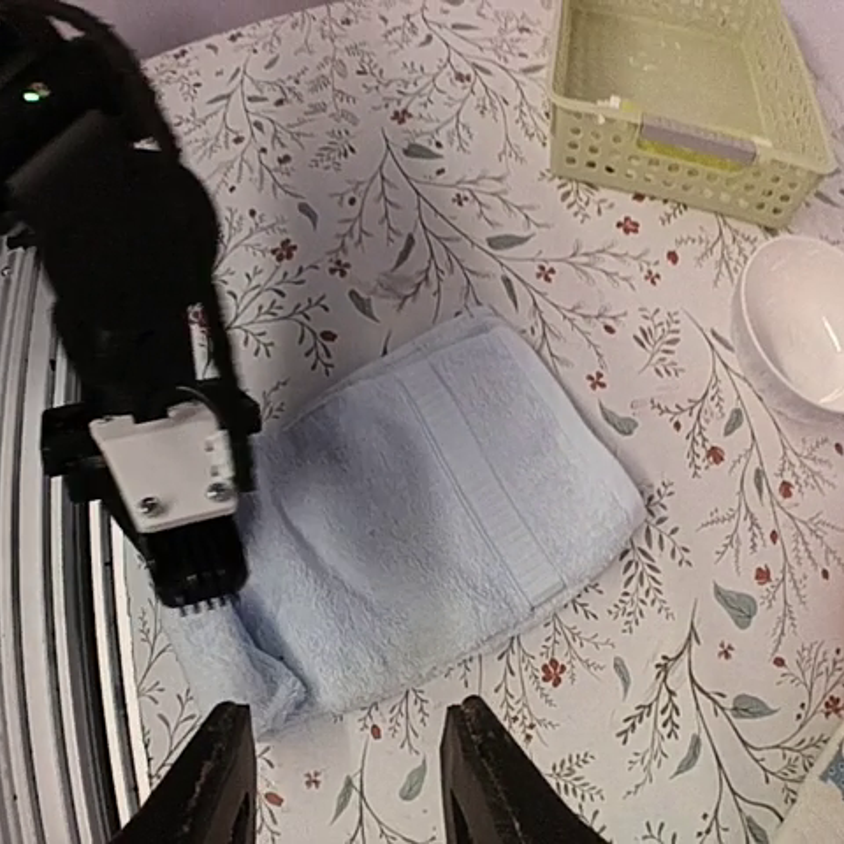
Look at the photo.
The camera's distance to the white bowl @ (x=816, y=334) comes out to twenty-nine centimetres.
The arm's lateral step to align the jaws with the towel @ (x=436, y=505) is five centimetres right.
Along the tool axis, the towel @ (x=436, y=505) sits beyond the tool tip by twenty-two centimetres.
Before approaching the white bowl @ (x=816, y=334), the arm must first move thirty centimetres right and one centimetre up.
